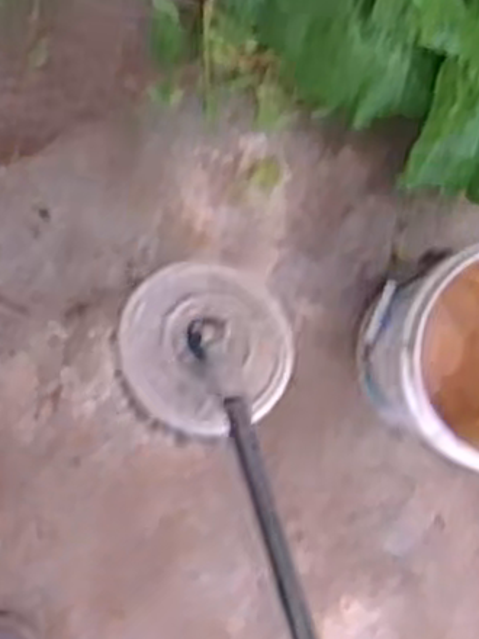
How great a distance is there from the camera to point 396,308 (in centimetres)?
130.5

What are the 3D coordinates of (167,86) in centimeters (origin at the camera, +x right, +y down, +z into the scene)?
(-9.0, -28.4, 138.5)

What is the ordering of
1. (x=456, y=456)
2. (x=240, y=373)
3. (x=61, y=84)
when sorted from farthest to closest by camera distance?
(x=61, y=84)
(x=456, y=456)
(x=240, y=373)

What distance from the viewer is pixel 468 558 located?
145.2 centimetres

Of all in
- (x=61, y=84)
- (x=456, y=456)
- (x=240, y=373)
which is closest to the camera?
(x=240, y=373)

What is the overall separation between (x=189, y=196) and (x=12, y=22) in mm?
299

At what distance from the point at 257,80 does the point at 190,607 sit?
0.681 m

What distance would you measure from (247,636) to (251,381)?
0.588m

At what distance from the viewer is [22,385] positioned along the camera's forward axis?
136.2 cm

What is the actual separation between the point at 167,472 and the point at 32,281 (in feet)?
0.986

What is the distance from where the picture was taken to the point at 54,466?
4.432ft

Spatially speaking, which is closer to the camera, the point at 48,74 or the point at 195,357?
the point at 195,357

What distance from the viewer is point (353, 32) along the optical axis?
4.198 feet

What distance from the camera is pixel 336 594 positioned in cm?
142.2

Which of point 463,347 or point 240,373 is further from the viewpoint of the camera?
point 463,347

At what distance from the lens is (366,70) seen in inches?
51.22

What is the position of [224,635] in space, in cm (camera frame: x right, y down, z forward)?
(-1.9, 42.0, 141.4)

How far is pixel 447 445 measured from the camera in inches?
47.61

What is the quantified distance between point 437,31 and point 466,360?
478 mm

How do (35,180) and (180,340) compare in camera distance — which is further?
(35,180)

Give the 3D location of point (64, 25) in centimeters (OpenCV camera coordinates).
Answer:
(-21.5, -35.4, 136.8)

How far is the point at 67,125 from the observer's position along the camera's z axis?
1.367 meters

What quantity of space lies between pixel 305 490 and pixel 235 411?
550 millimetres
